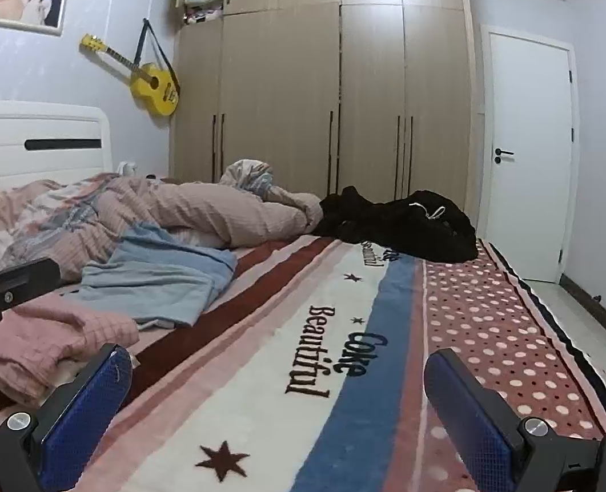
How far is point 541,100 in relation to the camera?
7.077ft

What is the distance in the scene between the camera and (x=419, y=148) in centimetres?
201.0

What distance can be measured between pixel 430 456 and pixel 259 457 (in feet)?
0.556

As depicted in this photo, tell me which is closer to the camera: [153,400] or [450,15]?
[153,400]

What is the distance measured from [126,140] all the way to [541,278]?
11.025 feet

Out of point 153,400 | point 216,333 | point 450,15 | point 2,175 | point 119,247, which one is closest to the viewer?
point 153,400

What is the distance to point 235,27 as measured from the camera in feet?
6.947

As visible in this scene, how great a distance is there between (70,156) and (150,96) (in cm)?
84.2

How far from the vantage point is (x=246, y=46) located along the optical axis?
2.132 meters

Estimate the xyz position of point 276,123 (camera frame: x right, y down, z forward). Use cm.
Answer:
(-16.7, -80.5, 219.8)

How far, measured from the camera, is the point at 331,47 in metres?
1.992

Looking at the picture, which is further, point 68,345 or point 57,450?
point 68,345

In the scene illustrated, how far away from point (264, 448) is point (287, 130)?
211.3cm

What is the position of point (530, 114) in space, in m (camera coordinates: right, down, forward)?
(1.828, -1.031, 2.216)

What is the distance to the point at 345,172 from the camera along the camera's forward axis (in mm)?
2162

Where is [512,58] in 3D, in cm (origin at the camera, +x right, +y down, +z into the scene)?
(170.1, -148.0, 214.5)

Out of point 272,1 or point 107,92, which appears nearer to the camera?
point 107,92

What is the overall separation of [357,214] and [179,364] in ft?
3.108

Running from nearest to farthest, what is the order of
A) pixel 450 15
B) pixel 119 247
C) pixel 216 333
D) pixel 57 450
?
pixel 57 450 < pixel 216 333 < pixel 119 247 < pixel 450 15

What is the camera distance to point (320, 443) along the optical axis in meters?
0.317

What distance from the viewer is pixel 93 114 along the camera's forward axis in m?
1.601

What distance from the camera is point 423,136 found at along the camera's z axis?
1987 mm

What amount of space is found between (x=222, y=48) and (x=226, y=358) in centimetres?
236.9
